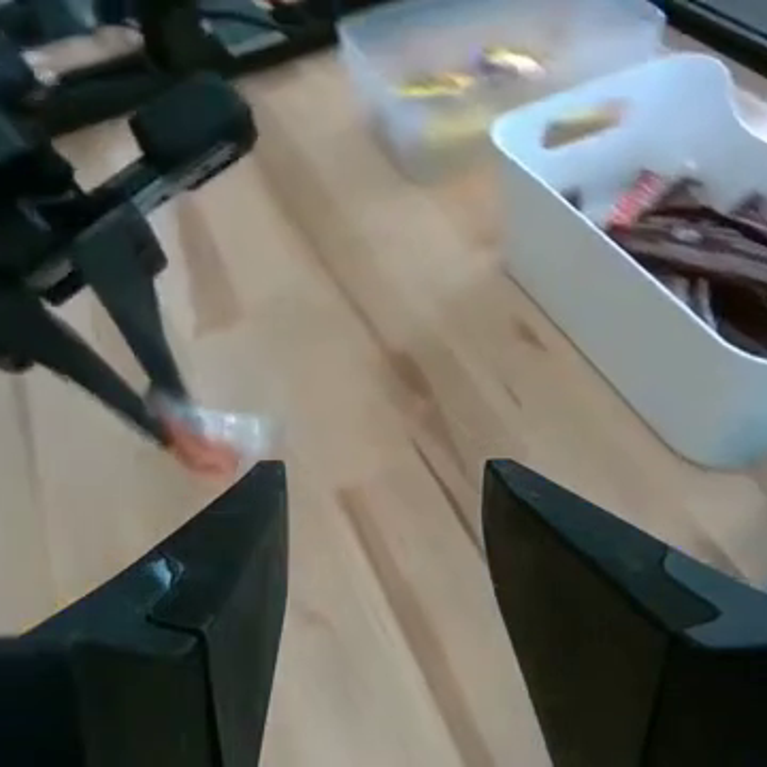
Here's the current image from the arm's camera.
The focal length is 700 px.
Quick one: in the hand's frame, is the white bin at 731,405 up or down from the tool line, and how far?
1.8 inches down.

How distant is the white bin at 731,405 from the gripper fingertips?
8.1 inches.

